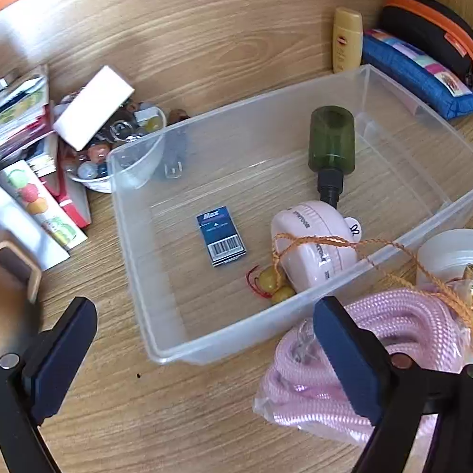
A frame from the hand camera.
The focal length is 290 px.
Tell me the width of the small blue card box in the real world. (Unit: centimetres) 2.7 cm
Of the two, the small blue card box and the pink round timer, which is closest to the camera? the pink round timer
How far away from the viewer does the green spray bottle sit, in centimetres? 22.0 cm
